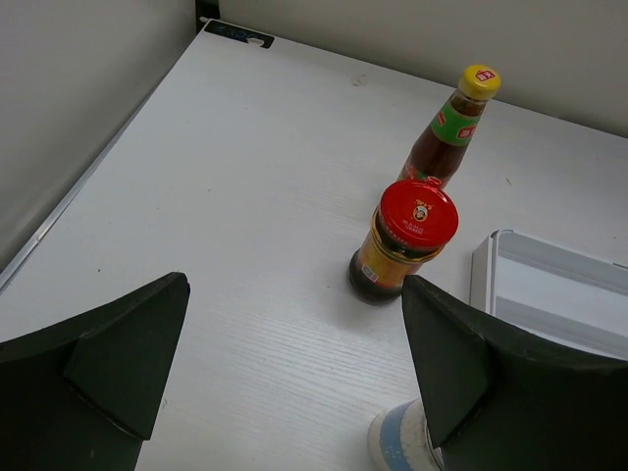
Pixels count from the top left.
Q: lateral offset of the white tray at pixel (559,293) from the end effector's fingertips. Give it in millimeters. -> Best guess: 294 millimeters right.
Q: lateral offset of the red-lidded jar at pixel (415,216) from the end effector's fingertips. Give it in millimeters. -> Best guess: 91 millimeters right.
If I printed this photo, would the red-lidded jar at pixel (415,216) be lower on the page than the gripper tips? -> No.
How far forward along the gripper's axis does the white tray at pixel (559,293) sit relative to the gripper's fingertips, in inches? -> Estimated 5.9 inches.
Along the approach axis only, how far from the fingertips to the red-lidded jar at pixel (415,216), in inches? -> 5.0 inches more.
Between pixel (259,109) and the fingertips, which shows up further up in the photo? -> In the photo, pixel (259,109) appears further up.
